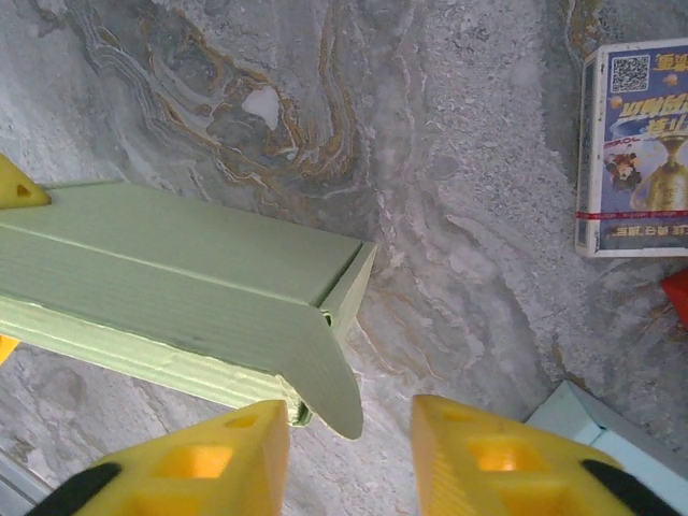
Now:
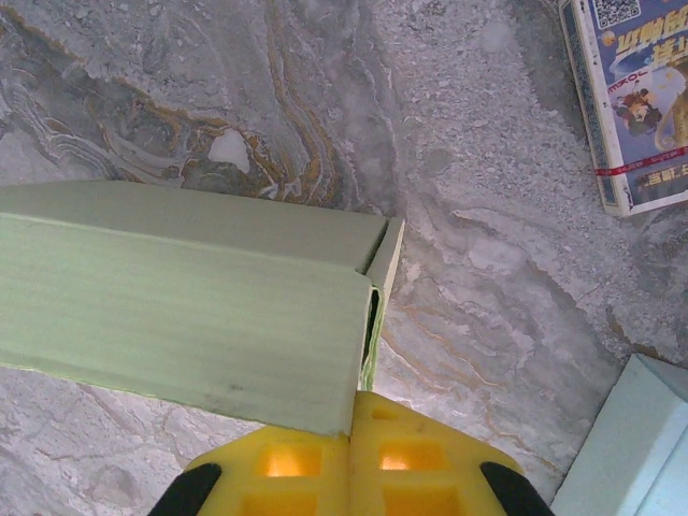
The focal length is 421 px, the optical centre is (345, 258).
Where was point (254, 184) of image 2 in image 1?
[276, 142]
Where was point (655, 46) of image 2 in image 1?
[651, 120]
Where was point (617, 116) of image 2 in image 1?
[606, 170]
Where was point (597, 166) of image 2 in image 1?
[578, 208]
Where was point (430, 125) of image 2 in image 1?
[447, 134]
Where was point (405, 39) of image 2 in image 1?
[447, 52]
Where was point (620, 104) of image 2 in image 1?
[611, 161]
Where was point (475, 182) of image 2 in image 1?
[472, 194]
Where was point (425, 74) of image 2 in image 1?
[455, 88]
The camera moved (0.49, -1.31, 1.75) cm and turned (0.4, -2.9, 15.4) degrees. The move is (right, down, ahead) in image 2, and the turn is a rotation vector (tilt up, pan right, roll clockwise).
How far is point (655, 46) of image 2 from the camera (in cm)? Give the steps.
Match in image 1: (651, 120)
Lens distortion: small
Without the rotation = (651, 120) rotated by (-0.4, 2.9, -15.4) degrees = (634, 37)
Disparity in x = 634 - 655 = -21 px
Pixels from centre = 634 - 345 = 289 px
Depth = (focal length · move right - pixels from centre · move ahead) / disparity = (421 · 0.49 - 289 · 1.75) / (-21) = (206.29 - 505.75) / (-21) = -299.46 / (-21) = 14.3 cm
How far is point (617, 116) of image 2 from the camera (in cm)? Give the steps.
Match in image 1: (606, 170)
Lens distortion: small
Without the rotation = (606, 170) rotated by (-0.4, 2.9, -15.4) degrees = (602, 99)
Disparity in y = 99 - 116 = -17 px
Pixels from centre = 99 - 258 = -159 px
Depth = (focal length · move down - pixels from centre · move ahead) / disparity = (421 · (-1.31) - (-159) · 1.75) / (-17) = (-551.51 - (-278.25)) / (-17) = -273.26 / (-17) = 16.1 cm
